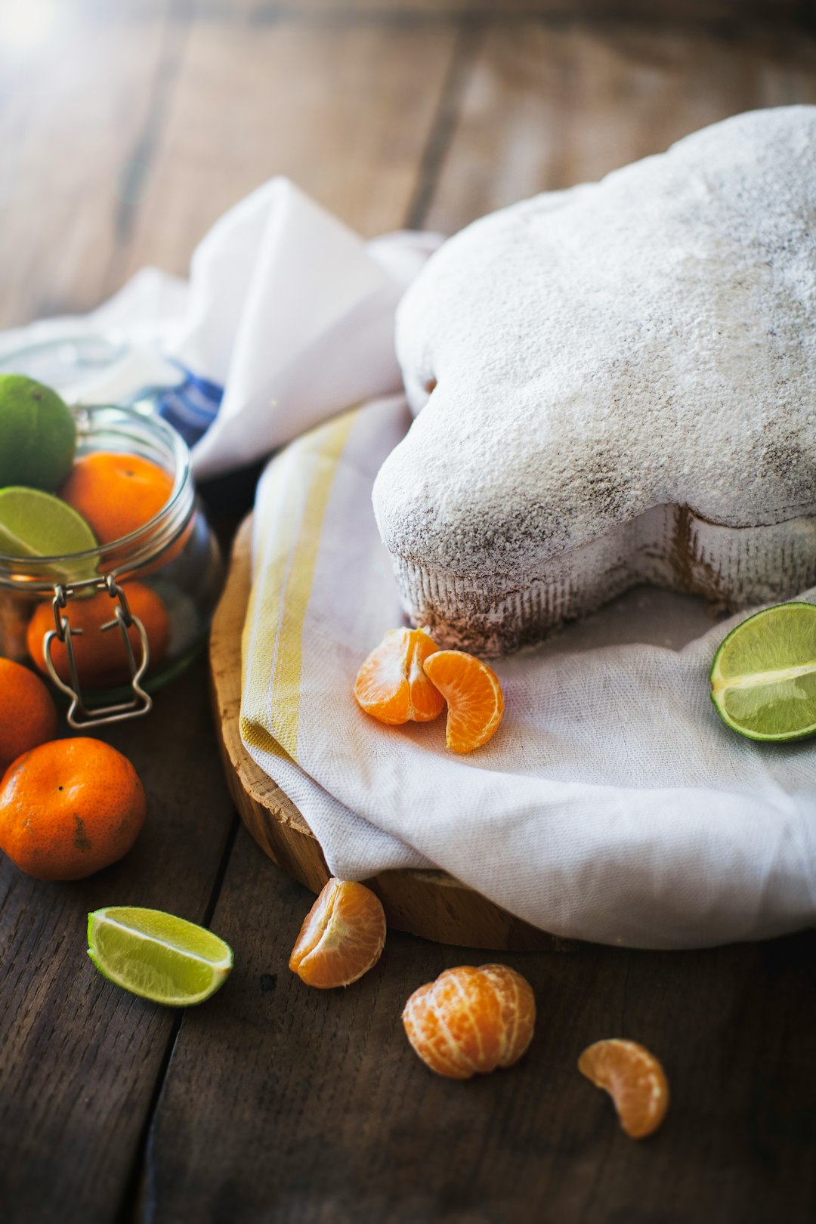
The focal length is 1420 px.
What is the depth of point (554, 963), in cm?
45.5
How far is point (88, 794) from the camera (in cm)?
47.1
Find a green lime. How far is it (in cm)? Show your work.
Pixel: (158, 955)
Opposite edges: (88, 931), (225, 978)
Span in pixels = sqrt((225 - 88)**2 + (978 - 931)**2) = 145 px
Actual span ~ 4.6 cm
Depth = focal length * actual span / span in pixels = 1420 * 4.6 / 145 = 45.0 cm
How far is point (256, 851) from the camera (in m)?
0.497
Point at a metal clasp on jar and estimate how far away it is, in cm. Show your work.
Pixel: (66, 637)
Opposite edges: (85, 582), (112, 721)
Span in pixels = sqrt((112 - 85)**2 + (721 - 582)**2) = 142 px
Actual span ~ 5.1 cm
Depth = focal length * actual span / span in pixels = 1420 * 5.1 / 142 = 51.0 cm
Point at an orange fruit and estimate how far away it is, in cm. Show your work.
Pixel: (98, 643)
Opposite edges: (29, 653), (169, 619)
Span in pixels = sqrt((169 - 29)**2 + (653 - 619)**2) = 144 px
Actual span ~ 5.2 cm
Depth = focal length * actual span / span in pixels = 1420 * 5.2 / 144 = 51.3 cm
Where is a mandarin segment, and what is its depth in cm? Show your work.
Pixel: (471, 1020)
Opposite edges: (408, 1038), (535, 1001)
Span in pixels = sqrt((535 - 408)**2 + (1038 - 1001)**2) = 132 px
Actual span ~ 4.0 cm
Depth = focal length * actual span / span in pixels = 1420 * 4.0 / 132 = 43.0 cm
